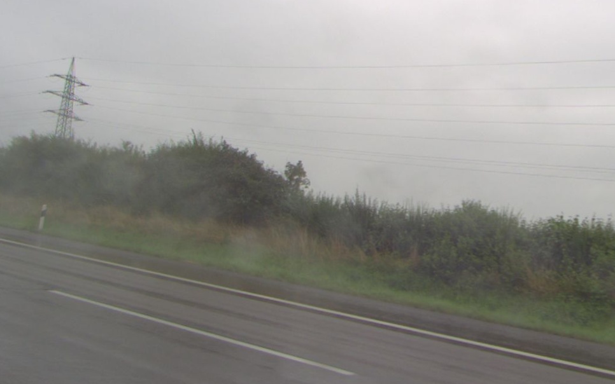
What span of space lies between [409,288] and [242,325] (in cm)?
974

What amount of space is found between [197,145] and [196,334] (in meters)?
22.8

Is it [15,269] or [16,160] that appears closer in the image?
[15,269]

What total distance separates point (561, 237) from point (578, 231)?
2.25 feet

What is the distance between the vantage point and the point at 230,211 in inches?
1037

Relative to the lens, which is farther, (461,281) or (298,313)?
(461,281)

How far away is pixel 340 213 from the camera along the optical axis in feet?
76.5

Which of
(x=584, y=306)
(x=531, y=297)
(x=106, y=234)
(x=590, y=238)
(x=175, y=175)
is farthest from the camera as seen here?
(x=175, y=175)

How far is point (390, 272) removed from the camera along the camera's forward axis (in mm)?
19424

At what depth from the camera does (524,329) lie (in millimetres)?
12756

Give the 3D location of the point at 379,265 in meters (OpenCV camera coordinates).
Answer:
(2.32, 2.26, 20.03)

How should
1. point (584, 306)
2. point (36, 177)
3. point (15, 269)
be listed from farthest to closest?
point (36, 177) > point (584, 306) > point (15, 269)

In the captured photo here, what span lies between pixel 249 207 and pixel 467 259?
388 inches

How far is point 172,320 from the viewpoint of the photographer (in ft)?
29.0

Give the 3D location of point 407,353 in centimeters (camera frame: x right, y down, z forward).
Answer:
(135, 212, 838)

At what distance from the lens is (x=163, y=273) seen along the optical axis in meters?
15.7

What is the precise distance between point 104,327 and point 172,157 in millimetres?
23880

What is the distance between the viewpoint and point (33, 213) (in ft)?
112

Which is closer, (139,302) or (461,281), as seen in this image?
(139,302)

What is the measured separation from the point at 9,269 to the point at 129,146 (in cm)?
2286

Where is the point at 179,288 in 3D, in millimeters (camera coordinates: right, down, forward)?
(-2445, 1845, 12834)

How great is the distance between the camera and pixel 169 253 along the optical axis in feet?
70.9

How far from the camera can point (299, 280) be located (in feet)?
58.6
